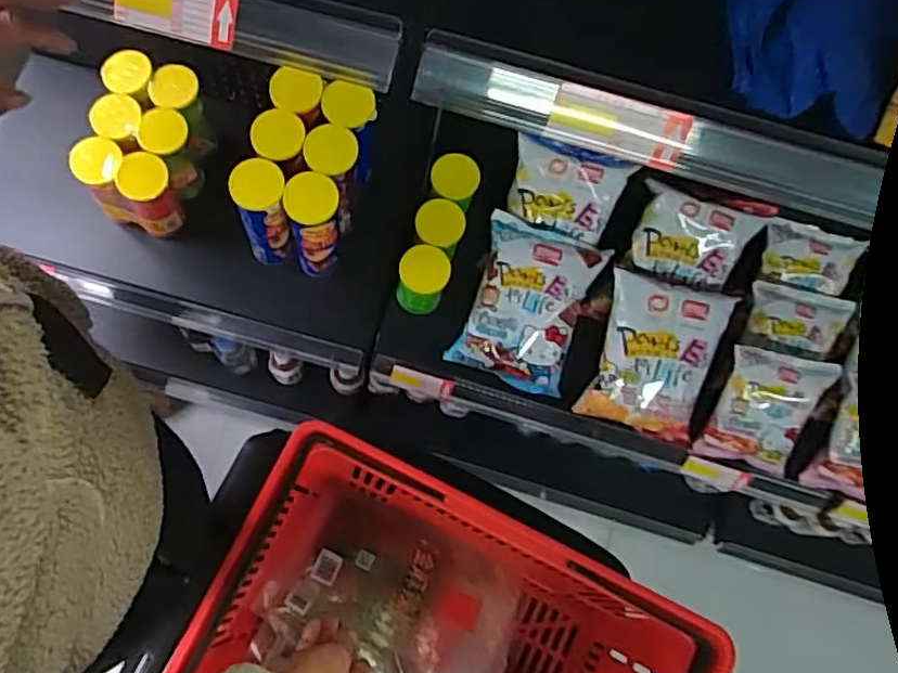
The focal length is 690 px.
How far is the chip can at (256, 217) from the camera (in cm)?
95.6
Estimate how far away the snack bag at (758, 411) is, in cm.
95.0
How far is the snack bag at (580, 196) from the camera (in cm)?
98.6
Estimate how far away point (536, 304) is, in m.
0.962
